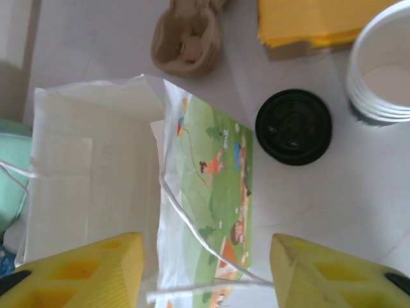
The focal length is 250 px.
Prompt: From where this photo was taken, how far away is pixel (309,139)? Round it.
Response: around 31 centimetres

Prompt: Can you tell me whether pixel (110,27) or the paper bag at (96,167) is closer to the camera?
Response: the paper bag at (96,167)

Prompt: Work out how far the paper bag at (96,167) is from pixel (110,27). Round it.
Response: around 41 centimetres

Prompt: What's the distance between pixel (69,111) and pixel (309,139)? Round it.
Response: around 27 centimetres

